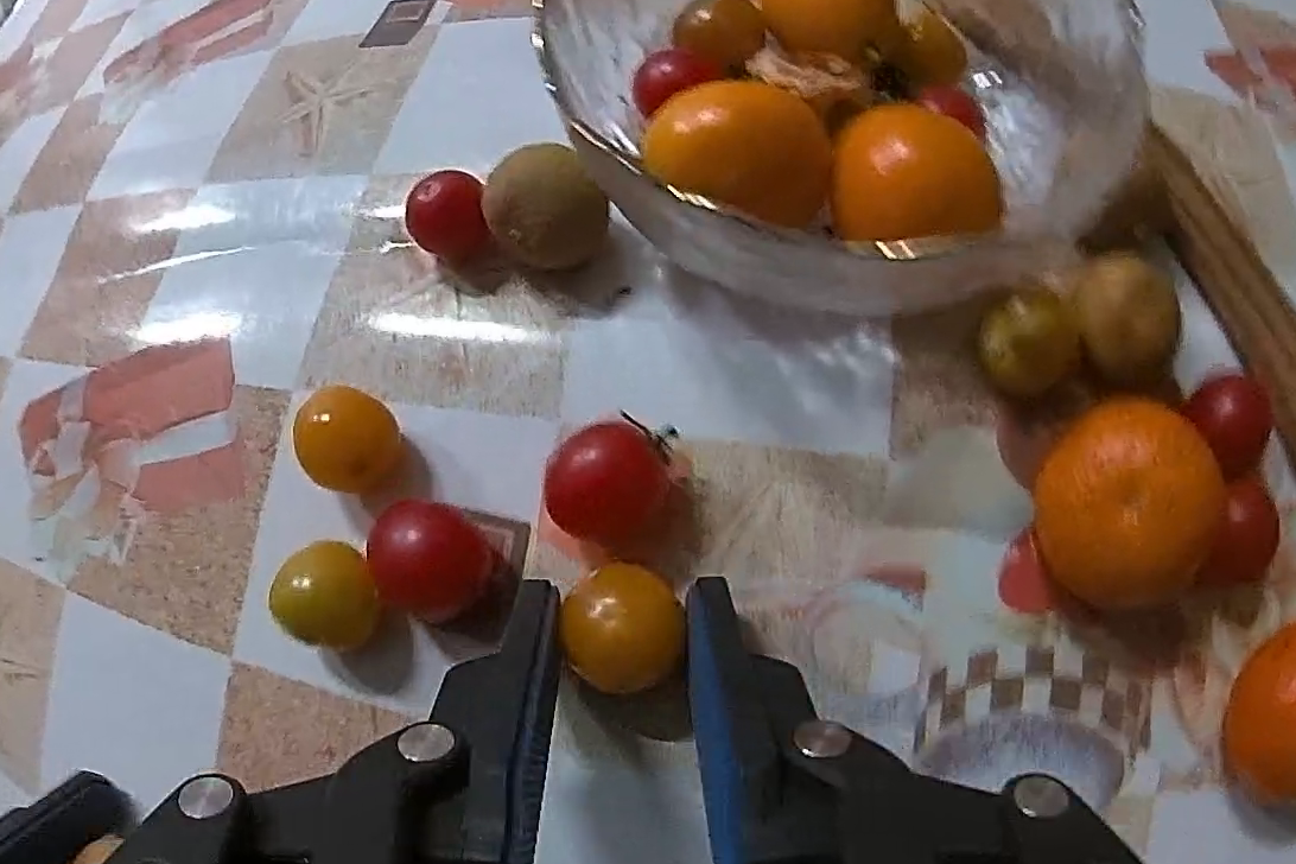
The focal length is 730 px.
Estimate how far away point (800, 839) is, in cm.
6.7
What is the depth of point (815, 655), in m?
0.123
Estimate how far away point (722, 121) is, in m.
0.126
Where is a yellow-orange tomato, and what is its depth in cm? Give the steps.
Location: (623, 627)
Edges: (613, 697), (633, 563)
Apparent size = √((633 − 613)² + (697 − 563)²) = 135 px
Physical size ≈ 2.3 cm
Depth = focal length × physical size ÷ apparent size = 730 × 2.3 ÷ 135 = 12.4 cm
